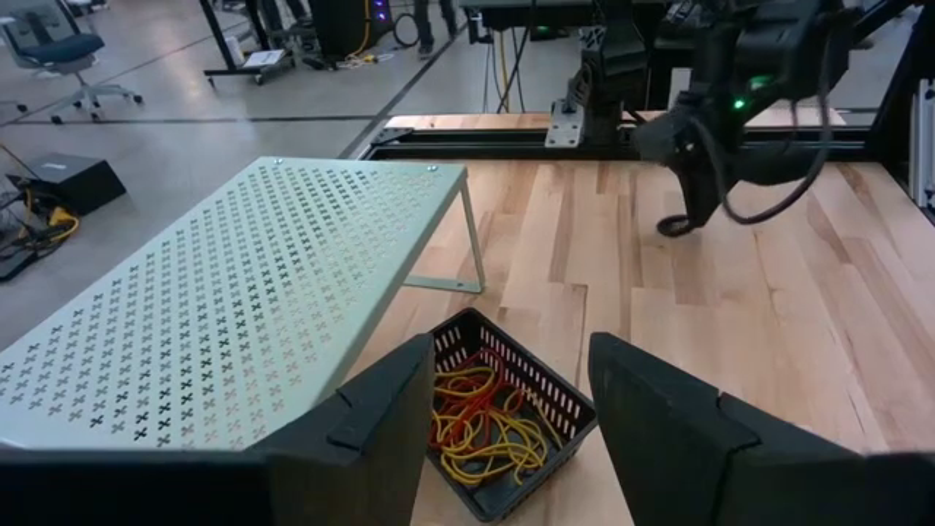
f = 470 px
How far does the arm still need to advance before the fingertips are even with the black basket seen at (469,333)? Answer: 28.8 centimeters
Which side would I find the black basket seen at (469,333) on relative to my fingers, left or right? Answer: left
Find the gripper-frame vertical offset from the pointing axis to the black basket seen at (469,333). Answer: 14.9 centimeters down
